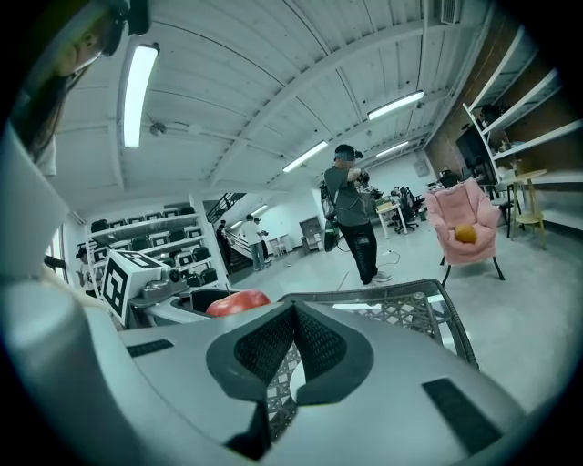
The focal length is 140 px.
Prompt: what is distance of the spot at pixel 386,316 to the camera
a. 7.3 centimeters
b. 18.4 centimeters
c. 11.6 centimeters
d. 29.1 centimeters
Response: d. 29.1 centimeters

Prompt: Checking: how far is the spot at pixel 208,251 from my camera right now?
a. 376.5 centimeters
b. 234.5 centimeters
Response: b. 234.5 centimeters

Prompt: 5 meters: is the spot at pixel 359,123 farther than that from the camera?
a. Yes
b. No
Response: b. No

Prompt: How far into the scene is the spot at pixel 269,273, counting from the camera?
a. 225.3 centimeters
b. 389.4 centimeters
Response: b. 389.4 centimeters

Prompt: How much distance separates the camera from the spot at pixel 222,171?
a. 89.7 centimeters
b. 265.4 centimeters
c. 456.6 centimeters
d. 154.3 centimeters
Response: b. 265.4 centimeters

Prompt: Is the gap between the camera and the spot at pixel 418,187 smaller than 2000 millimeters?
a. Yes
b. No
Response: b. No

